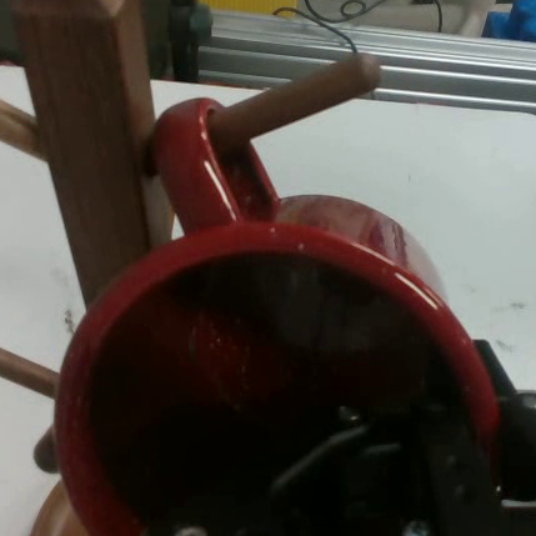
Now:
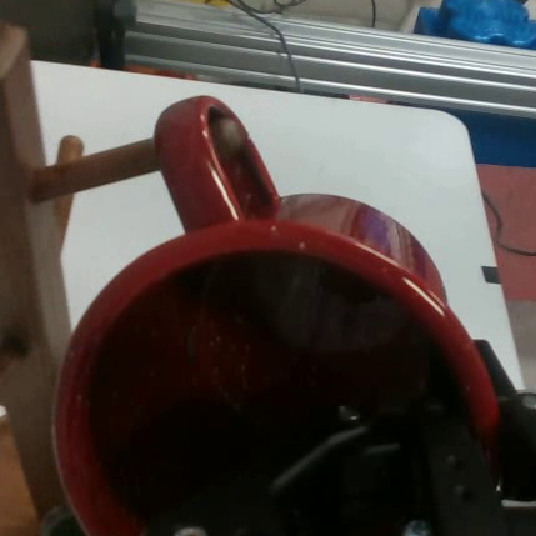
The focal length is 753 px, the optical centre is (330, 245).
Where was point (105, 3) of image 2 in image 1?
[180, 15]
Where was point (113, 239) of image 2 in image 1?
hidden
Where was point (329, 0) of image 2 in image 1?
[380, 14]
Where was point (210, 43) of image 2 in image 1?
[281, 54]
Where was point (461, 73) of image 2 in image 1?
out of view
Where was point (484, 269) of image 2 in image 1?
out of view
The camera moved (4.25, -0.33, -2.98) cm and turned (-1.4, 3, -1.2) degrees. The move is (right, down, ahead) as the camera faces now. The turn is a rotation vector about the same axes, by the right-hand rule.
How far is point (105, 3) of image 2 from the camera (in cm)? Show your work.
Same point in image 1: (180, 15)
Lens distortion: small
Corrected for the turn = (180, 15) rotated by (1.4, -3, 1.2) degrees = (142, -12)
Disparity in x = 142 - 105 = 37 px
Pixels from centre = 142 - 330 = -188 px
Depth = (focal length * move right - pixels from centre * move ahead) / disparity = (753 * 4.25 - (-188) * (-2.98)) / 37 = (3200.25 - 560.24) / 37 = 2640.01 / 37 = 71.4 cm
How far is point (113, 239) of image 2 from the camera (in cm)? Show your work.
Same point in image 1: hidden, so can't triangulate
Depth by eye ≈ 57.2 cm
